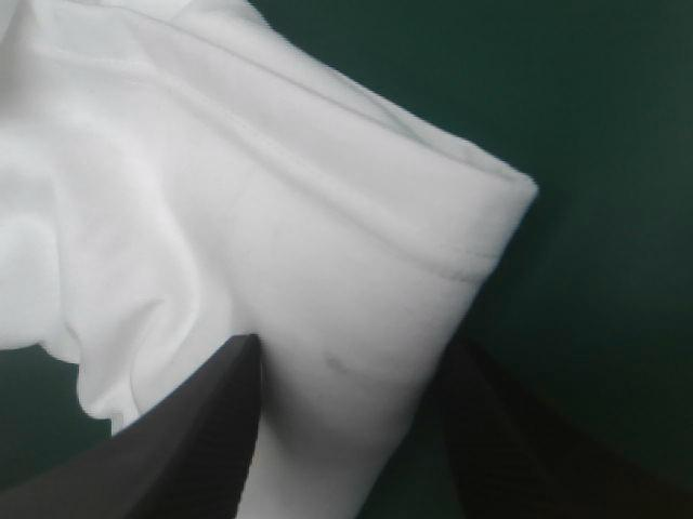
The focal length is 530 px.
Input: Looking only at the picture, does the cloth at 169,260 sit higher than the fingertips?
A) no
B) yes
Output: B
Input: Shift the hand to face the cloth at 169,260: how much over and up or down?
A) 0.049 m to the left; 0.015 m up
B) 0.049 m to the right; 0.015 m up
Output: A
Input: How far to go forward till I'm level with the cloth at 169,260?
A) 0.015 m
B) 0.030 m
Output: B
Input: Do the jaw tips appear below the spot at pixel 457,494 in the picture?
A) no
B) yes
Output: A
